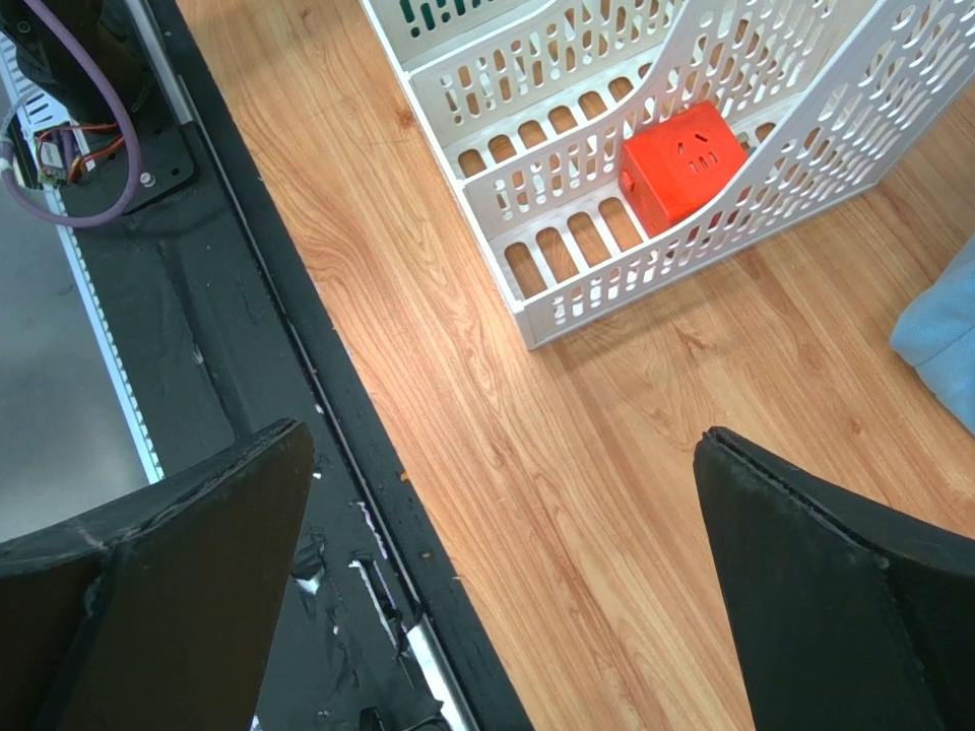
In the pointing direction, the distance still to close between the jaws and the white rack @ <538, 77> is 36.6 cm.
In the pointing direction, the distance still to close between the jaws and the red block @ <683, 155> is 25.6 cm.
With respect to the fingers, the red block @ <683, 155> is located on the right.
To bring the tool in line with the white rack @ <538, 77>, nudge it right.
